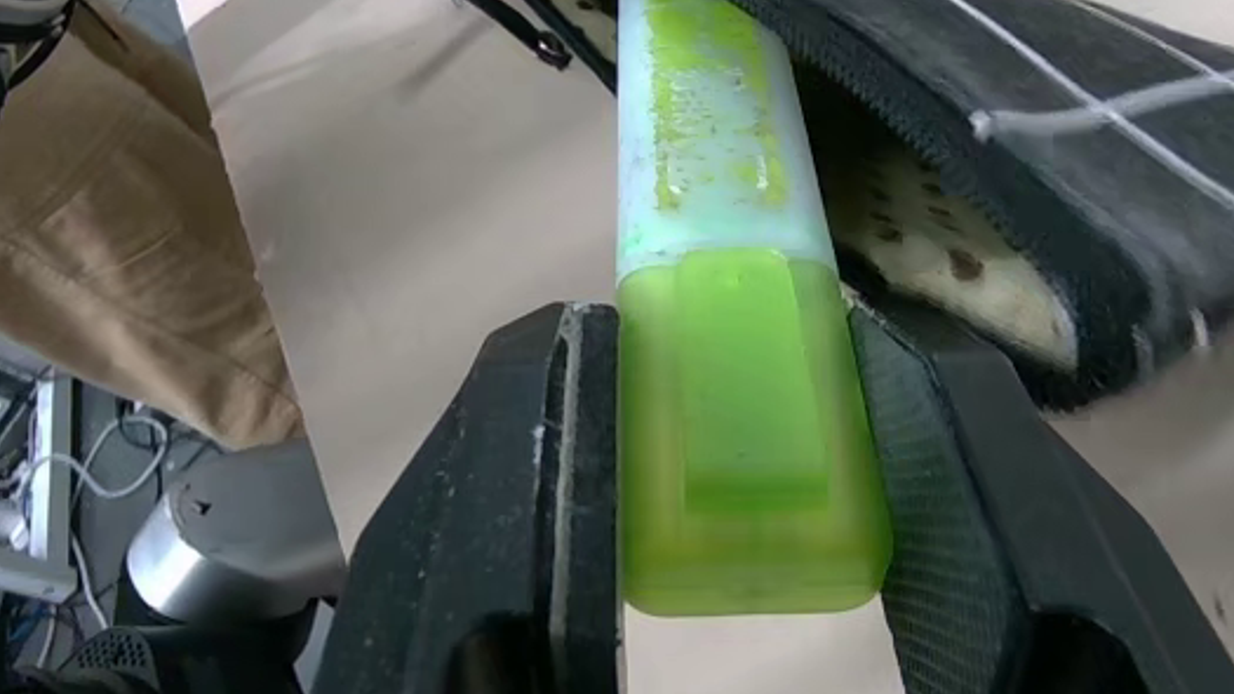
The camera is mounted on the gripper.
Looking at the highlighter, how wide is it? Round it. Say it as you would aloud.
Two centimetres
